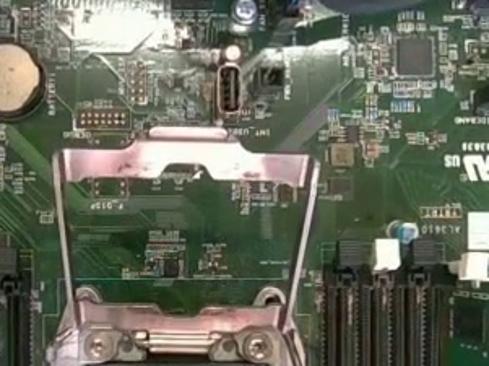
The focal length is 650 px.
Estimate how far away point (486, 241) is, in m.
0.194
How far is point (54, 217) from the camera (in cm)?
19.3
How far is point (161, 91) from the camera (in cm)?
19.4
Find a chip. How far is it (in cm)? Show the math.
Position in the image: (413, 61)
Opposite edges: (415, 36), (415, 77)
Size in pixels = 77 - 36 = 41 px
Real size ~ 1.2 cm
Depth = focal length * real size / size in pixels = 650 * 1.2 / 41 = 19.0 cm
